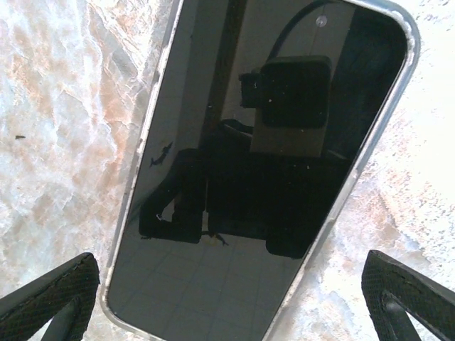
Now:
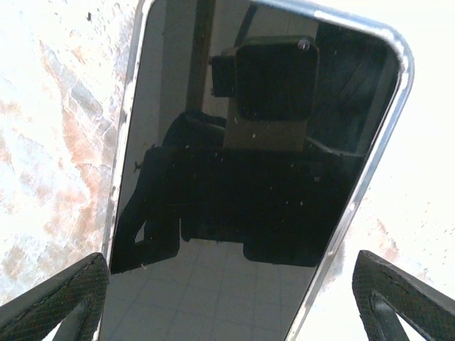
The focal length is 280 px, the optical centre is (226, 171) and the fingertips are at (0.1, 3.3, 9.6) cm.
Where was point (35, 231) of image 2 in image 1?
[64, 182]
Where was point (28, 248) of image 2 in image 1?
[56, 197]
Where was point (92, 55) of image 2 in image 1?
[134, 23]
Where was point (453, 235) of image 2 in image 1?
[450, 217]
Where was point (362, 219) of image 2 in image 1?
[364, 193]
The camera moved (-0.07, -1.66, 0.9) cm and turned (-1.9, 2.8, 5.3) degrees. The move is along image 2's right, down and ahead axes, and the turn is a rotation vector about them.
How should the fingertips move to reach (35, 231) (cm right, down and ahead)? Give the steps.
Match in image 1: (64, 182)
Lens distortion: small
With the camera's turn undone = (64, 182) rotated by (1.9, -2.8, -5.3) degrees = (47, 189)
Parallax in y = 189 - 231 = -42 px
Pixels from centre = 189 - 171 = 18 px
Depth = (focal length × move down - pixels from centre × move ahead) / parallax = (280 × (-1.66) - 18 × 0.9) / (-42) = (-464.8 - 16.2) / (-42) = -481 / (-42) = 11.5 cm
Right of the camera ≈ -8.0 cm
Down from the camera ≈ 2.5 cm
From the fingertips = (right, down, depth) - fingertips = (-8.0, 2.5, 11.5) - (0.1, 3.3, 9.6) = (-8.1, -0.8, 1.9) cm
If I closed now, would that point be between the fingertips? no
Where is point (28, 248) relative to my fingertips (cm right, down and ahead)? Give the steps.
Match in image 1: (56, 197)
Lens distortion: small
With the camera's turn undone = (56, 197) rotated by (1.9, -2.8, -5.3) degrees = (40, 205)
Parallax in y = 205 - 248 = -43 px
Pixels from centre = 205 - 171 = 34 px
Depth = (focal length × move down - pixels from centre × move ahead) / parallax = (280 × (-1.66) - 34 × 0.9) / (-43) = (-464.8 - 30.6) / (-43) = -495.4 / (-43) = 11.5 cm
Right of the camera ≈ -8.3 cm
Down from the camera ≈ 3.2 cm
From the fingertips = (right, down, depth) - fingertips = (-8.3, 3.2, 11.5) - (0.1, 3.3, 9.6) = (-8.4, -0.1, 1.9) cm
If I closed now, would that point be between the fingertips? no
